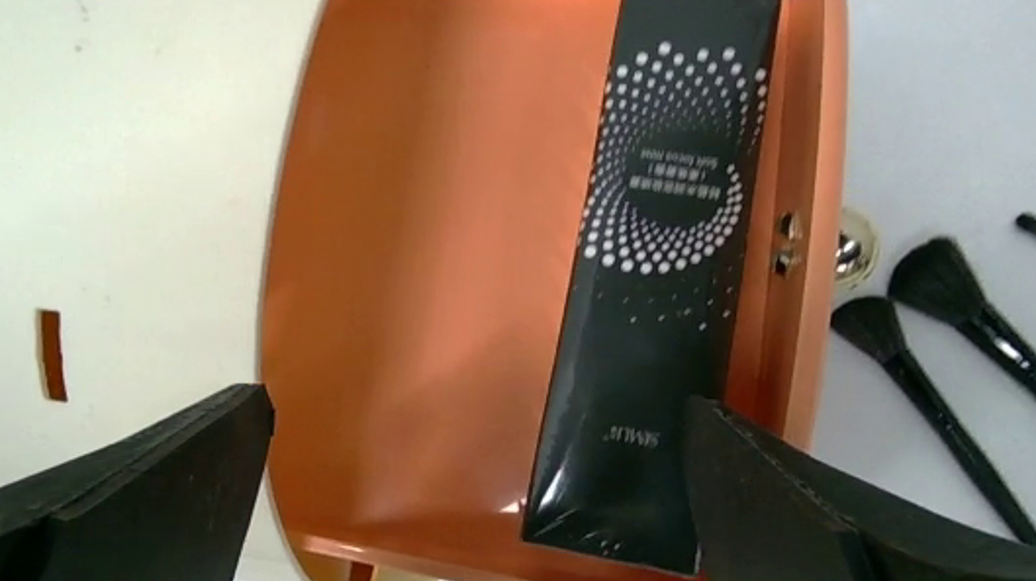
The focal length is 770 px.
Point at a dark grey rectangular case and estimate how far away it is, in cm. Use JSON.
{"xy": [659, 261], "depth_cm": 17.3}
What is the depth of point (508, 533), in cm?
19.7
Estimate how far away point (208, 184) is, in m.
0.17
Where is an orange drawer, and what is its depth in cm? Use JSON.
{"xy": [445, 241], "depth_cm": 22.4}
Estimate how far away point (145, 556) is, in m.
0.10
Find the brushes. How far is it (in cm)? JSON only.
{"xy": [1005, 343], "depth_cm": 35.5}
